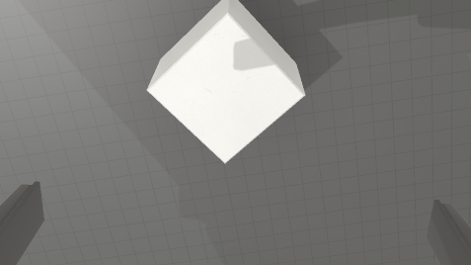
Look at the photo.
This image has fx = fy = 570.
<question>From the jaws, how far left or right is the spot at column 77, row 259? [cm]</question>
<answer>8.5 left</answer>
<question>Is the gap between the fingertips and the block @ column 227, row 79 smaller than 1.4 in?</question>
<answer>nope</answer>
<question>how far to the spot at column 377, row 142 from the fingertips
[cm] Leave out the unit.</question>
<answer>15.0</answer>
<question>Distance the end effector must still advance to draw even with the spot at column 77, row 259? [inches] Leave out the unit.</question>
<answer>5.1</answer>
